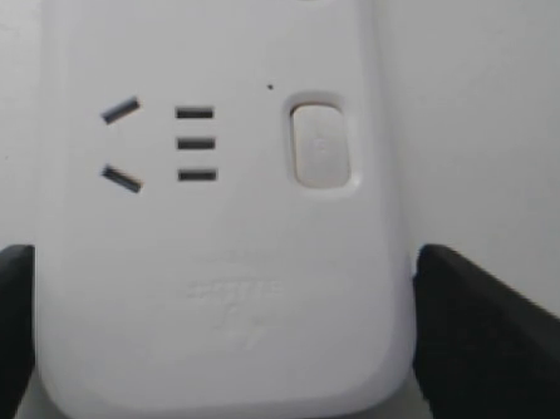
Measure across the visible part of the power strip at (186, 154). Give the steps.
Physical size: about 6.9 cm
Opposite edges: (44, 154), (389, 154)
Apparent size = 389 - 44 = 345 px
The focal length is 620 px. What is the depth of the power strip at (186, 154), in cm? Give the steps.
Depth = focal length * physical size / apparent size = 620 * 6.9 / 345 = 12.4 cm
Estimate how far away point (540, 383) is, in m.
0.080
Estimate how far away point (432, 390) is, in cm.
11.2
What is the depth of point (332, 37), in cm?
13.3
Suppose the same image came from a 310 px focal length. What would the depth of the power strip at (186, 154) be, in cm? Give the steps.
Depth = focal length * physical size / apparent size = 310 * 6.9 / 345 = 6.2 cm
